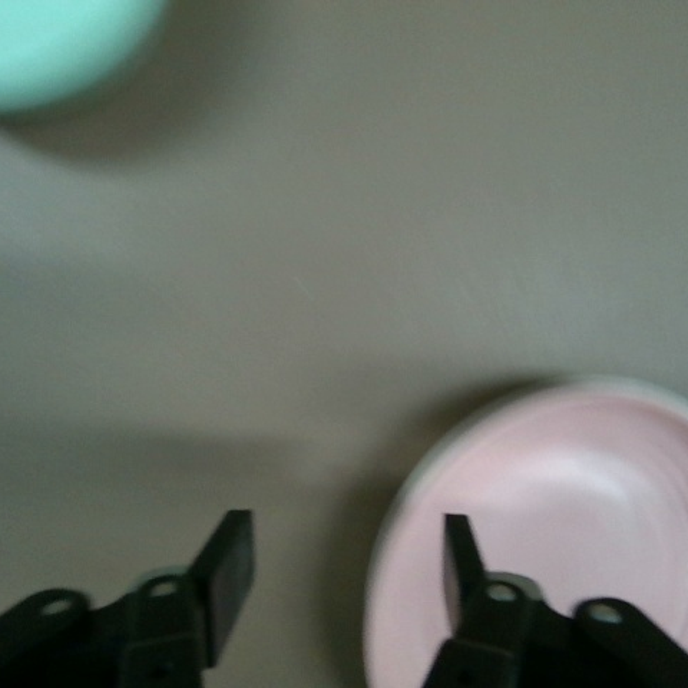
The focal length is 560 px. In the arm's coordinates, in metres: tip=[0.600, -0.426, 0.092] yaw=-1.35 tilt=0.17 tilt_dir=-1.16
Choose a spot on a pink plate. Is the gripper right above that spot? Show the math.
Pink plate: at (592, 545)
Where the gripper would land: (326, 480)
Gap right in the image ~ 0.123 m
Gap up in the image ~ -0.037 m
Image right, in the arm's axes = (cos(yaw), sin(yaw)) = (cos(-1.35), sin(-1.35)) = (0.219, -0.976)
Image up, in the arm's axes = (-sin(yaw), cos(yaw)) = (0.976, 0.219)
Move = gap right * image right + gap up * image up = 0.123 * (0.219, -0.976) + (-0.037) * (0.976, 0.219) = (-0.009, -0.128) m
New position = tip + move = (0.600, -0.426) + (-0.009, -0.128) = (0.591, -0.554) m
Distance to move = sqrt((-0.009)**2 + (-0.128)**2) = 0.128 m
Lined up (within 0.02 m)? 0.128 >= 0.02, so no
